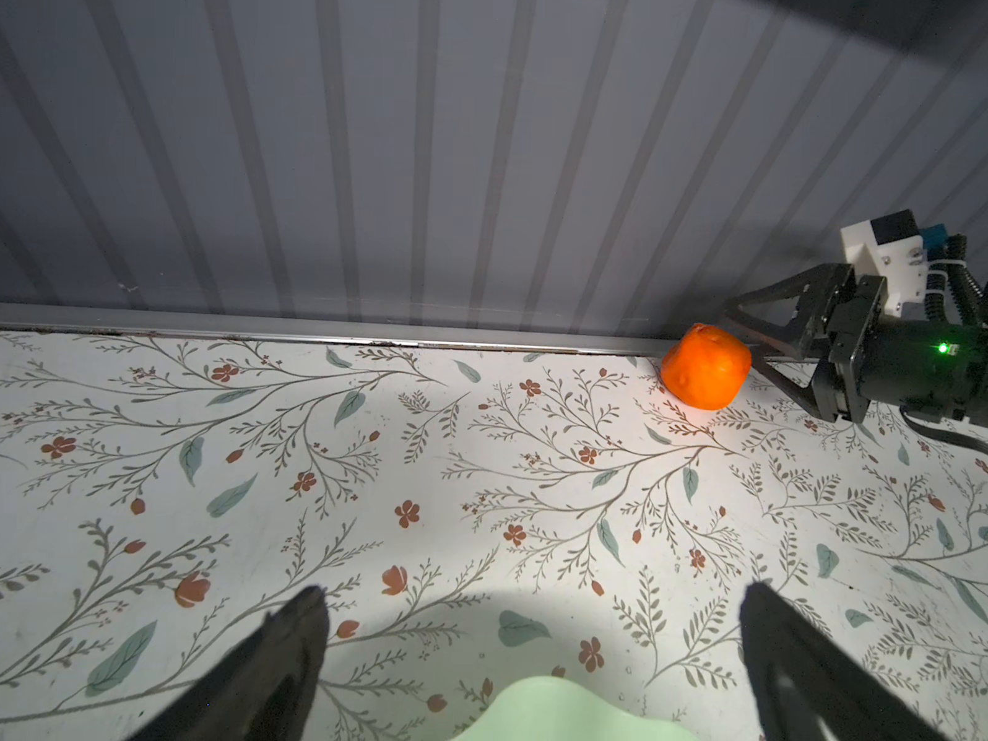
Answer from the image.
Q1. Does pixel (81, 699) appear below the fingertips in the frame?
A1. Yep.

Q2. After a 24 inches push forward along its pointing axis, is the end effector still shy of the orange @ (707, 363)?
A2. nope

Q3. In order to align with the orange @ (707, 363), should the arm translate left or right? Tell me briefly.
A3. Measured against the claw, the orange @ (707, 363) lies right.

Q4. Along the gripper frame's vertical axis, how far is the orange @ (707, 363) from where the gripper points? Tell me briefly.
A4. You'd move 2.9 inches down.

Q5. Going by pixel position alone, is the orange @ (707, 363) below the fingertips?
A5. Nope.

